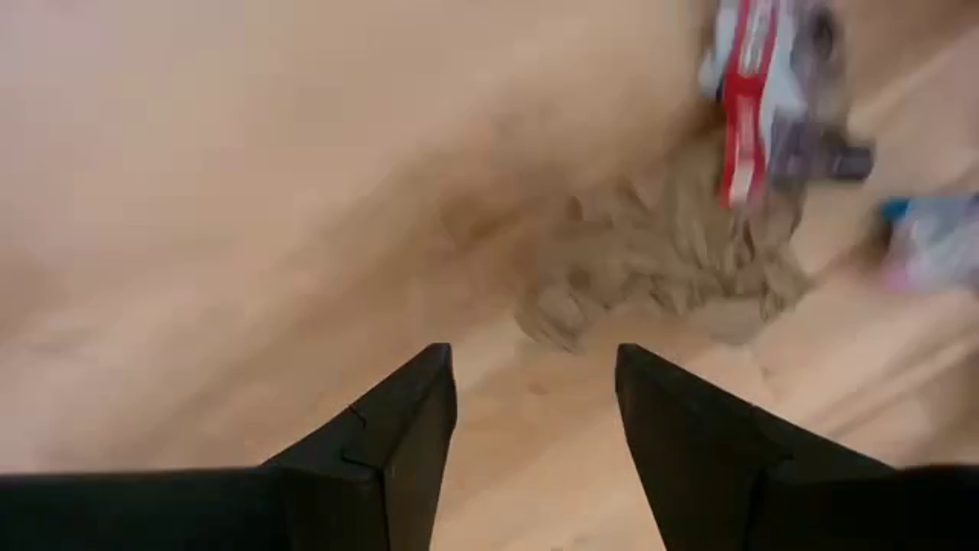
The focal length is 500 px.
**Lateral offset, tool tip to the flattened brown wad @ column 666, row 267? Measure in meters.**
right by 0.05 meters

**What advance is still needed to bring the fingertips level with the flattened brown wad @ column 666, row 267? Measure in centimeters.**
7 centimeters

